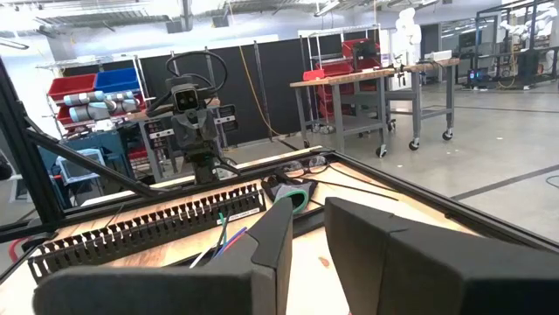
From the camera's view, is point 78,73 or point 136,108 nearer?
point 136,108

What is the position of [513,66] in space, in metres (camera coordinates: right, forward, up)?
(4.433, 5.319, 1.770)

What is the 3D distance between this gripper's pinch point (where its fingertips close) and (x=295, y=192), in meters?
0.420

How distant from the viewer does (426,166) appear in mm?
2919

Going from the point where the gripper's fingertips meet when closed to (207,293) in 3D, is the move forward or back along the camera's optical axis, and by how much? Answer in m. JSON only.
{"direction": "back", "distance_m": 0.073}

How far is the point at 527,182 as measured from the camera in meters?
2.267

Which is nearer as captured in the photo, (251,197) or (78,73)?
(251,197)

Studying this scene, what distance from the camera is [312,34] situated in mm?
4966

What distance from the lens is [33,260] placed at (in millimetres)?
446

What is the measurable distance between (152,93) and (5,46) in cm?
211.6

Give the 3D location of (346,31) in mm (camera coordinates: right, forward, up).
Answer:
(1192, 5076, 2294)

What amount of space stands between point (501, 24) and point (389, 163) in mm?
4534

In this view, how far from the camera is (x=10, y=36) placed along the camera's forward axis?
14.206 feet

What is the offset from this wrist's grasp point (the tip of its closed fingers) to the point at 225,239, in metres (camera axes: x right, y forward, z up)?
(-0.107, 0.389, -0.123)

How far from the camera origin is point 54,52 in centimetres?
462.9

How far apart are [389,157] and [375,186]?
2992 millimetres

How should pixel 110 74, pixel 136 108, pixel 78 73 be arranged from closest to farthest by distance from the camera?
pixel 136 108 → pixel 110 74 → pixel 78 73

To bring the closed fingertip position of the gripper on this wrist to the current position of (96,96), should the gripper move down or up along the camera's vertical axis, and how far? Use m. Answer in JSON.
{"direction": "up", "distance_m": 0.552}

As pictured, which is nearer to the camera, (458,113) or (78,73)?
(78,73)

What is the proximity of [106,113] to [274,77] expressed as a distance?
10.052 feet

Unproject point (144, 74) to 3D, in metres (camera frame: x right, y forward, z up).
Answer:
(-2.118, 4.379, 1.314)

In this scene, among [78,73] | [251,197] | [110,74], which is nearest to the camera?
[251,197]

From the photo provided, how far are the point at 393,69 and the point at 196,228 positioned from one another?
3.361m

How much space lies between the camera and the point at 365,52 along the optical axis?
4392 millimetres

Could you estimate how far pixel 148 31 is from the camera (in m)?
4.878

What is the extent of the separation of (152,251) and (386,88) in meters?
3.739

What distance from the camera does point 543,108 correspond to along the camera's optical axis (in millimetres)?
4186
